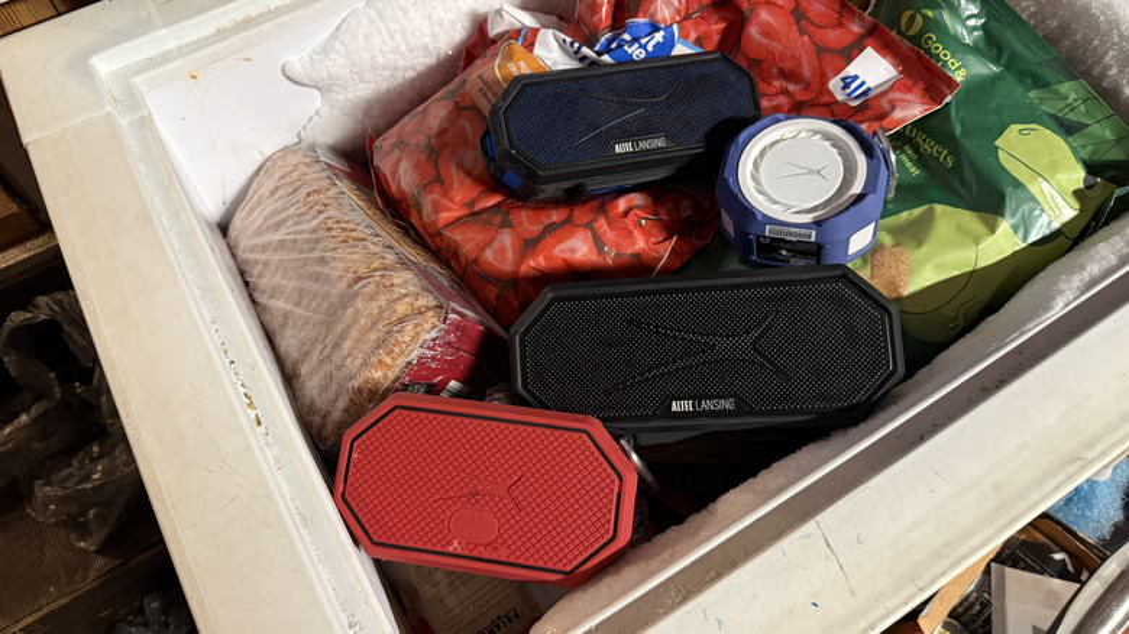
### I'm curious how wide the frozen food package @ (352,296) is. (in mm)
116

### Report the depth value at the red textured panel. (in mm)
475

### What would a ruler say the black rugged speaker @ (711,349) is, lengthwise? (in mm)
221

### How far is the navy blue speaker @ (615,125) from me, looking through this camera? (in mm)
541

